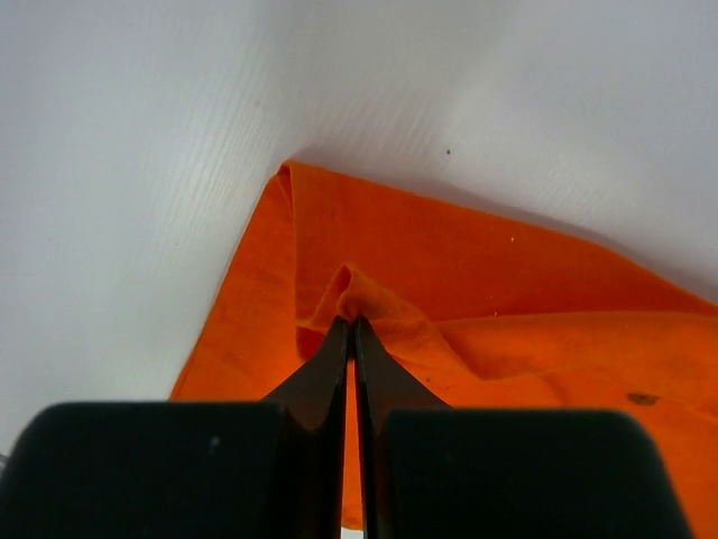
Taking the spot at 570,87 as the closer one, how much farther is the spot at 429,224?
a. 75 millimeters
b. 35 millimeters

b

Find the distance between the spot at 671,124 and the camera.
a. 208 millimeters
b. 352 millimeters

a

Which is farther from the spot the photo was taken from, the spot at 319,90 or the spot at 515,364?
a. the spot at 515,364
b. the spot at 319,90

a

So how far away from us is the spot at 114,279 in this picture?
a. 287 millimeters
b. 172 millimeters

a

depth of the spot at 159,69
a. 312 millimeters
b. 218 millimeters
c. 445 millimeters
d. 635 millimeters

b

